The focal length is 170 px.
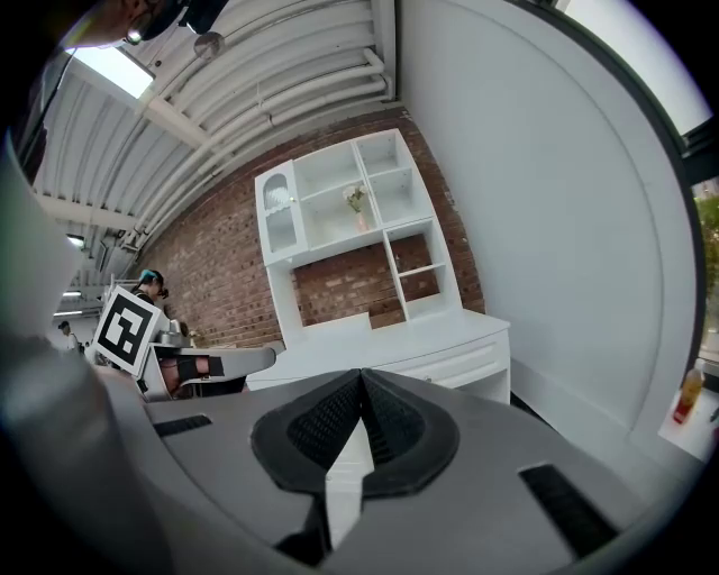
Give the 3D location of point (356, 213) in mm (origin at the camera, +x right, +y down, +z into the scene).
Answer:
(-23, -411, 926)

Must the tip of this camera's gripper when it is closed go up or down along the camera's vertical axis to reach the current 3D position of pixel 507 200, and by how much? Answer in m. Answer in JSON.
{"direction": "up", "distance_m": 0.456}

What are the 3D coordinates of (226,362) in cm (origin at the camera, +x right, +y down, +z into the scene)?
(-13.5, 7.7, 13.6)

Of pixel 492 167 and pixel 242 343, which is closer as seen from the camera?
pixel 492 167

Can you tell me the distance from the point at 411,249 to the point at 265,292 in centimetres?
118.9

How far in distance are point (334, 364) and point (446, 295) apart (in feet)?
2.37

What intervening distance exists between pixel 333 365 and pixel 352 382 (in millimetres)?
538

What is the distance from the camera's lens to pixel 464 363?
0.47 m

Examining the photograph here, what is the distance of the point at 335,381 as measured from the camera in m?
0.09

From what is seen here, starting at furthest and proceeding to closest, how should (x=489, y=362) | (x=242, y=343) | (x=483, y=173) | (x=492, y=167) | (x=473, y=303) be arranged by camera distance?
(x=242, y=343), (x=473, y=303), (x=483, y=173), (x=492, y=167), (x=489, y=362)

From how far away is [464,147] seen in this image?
73.0 centimetres

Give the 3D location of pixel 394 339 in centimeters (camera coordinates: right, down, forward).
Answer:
(14.1, 22.3, 67.5)

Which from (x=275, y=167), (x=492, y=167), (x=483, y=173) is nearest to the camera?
(x=492, y=167)

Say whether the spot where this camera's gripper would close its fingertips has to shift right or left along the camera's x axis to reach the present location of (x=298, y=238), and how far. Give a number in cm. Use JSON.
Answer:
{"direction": "left", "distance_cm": 34.2}

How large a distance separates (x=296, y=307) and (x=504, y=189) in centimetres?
139.4

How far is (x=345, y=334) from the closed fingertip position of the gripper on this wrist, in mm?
925

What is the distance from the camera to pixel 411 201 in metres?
1.05

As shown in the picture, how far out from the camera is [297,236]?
900 millimetres

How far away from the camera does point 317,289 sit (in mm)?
1230

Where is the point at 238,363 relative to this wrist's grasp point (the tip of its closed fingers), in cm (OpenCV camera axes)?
(-12.0, 2.8, 3.9)

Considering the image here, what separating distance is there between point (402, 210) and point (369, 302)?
67.7 centimetres

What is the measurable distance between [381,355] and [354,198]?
30.80 inches

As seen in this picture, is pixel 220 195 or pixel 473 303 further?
pixel 220 195

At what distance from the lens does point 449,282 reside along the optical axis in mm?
829

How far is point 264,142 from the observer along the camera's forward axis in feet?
3.95

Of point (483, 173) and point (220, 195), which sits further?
point (220, 195)

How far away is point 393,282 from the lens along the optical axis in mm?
1158
